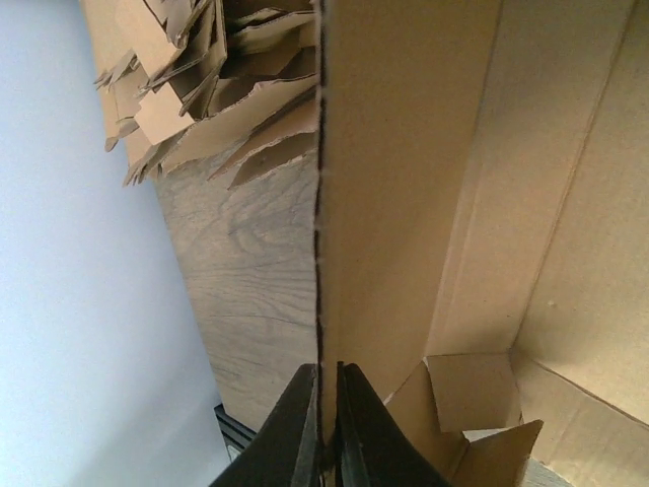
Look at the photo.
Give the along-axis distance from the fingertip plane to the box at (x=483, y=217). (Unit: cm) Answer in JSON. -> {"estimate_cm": 11.5}
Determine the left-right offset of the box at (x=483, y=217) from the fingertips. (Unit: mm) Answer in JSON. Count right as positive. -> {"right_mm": 78}
